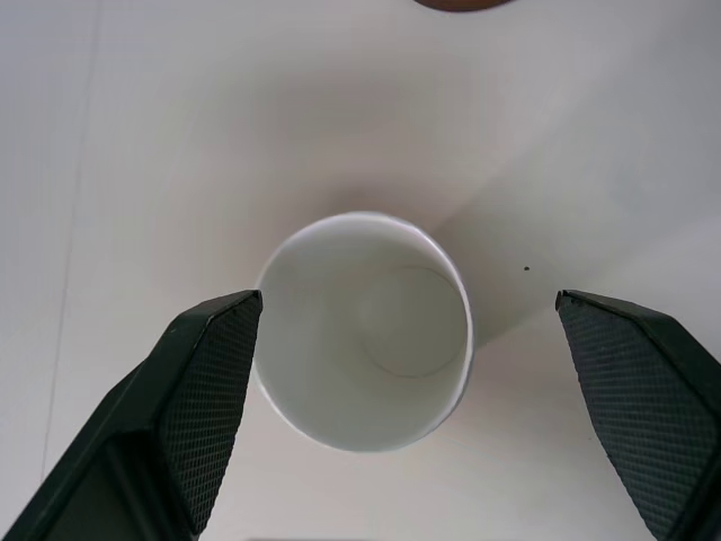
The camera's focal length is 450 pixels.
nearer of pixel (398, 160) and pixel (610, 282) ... pixel (610, 282)
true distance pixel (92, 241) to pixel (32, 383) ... 5 inches
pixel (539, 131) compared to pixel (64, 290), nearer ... pixel (539, 131)
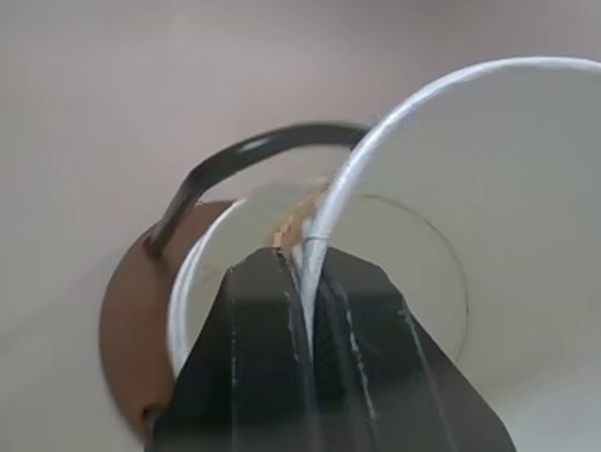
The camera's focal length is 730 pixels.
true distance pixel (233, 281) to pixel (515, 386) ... 4 inches
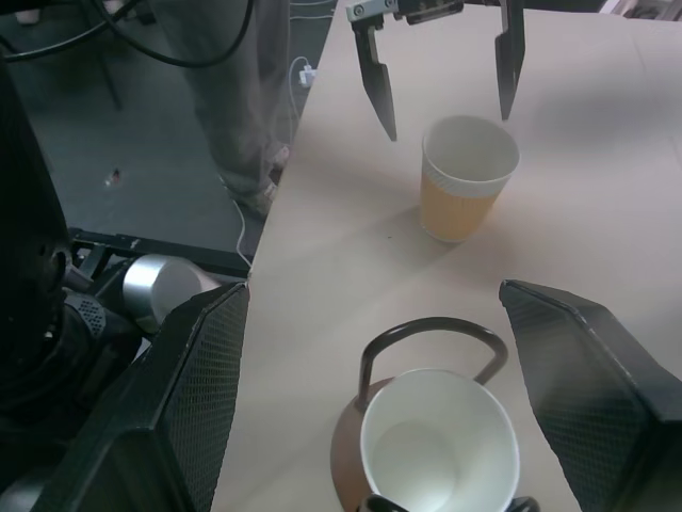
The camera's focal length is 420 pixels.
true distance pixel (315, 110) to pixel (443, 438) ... 14 inches
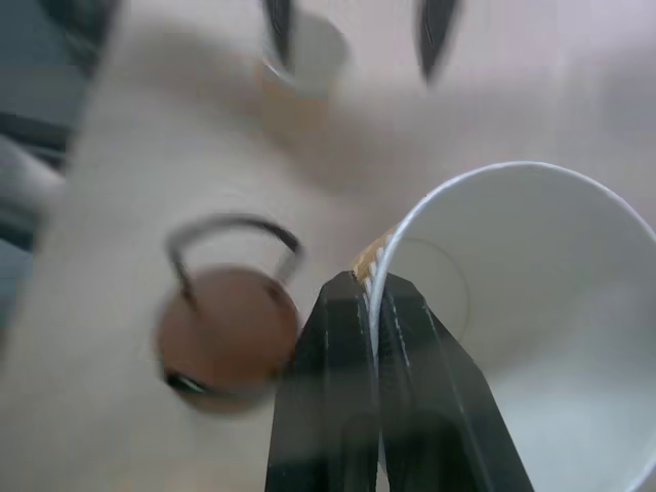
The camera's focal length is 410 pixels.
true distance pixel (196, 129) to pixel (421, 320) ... 13 inches
